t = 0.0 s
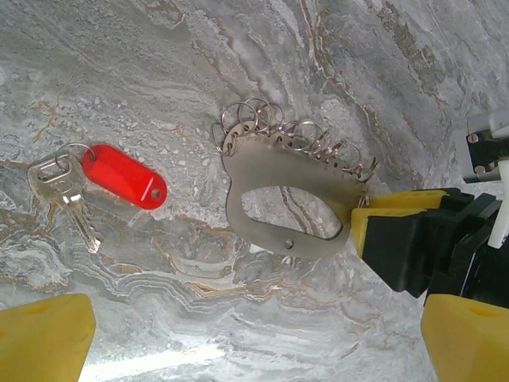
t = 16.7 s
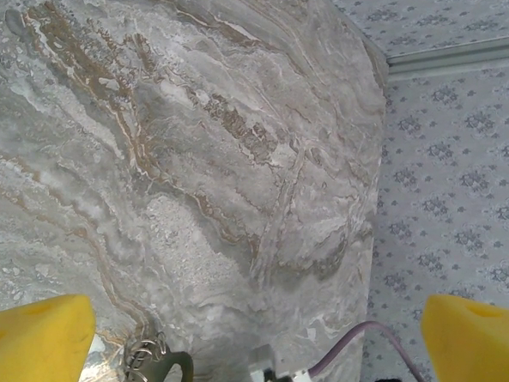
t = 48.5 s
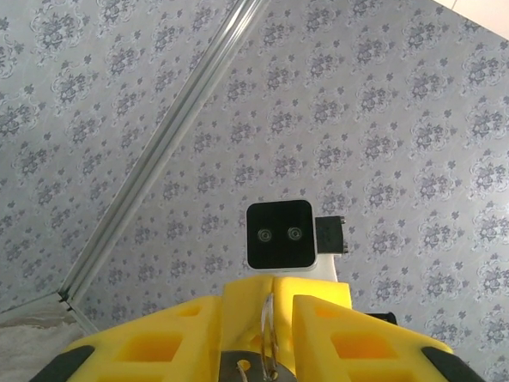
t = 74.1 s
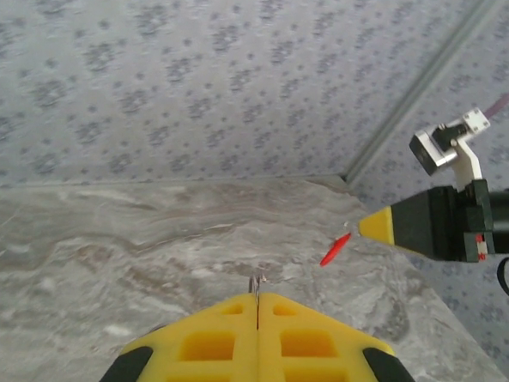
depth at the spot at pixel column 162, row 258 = 541 millimetres
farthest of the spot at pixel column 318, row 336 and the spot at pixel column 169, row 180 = The spot at pixel column 169, row 180
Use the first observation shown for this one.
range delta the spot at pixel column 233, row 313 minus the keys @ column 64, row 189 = 63 millimetres
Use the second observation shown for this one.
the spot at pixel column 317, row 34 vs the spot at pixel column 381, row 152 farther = The spot at pixel column 381, row 152
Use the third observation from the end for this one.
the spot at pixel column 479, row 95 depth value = 656 millimetres
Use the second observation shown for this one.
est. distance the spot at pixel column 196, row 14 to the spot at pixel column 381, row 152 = 508 millimetres
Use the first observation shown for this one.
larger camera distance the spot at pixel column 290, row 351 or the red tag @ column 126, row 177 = The spot at pixel column 290, row 351
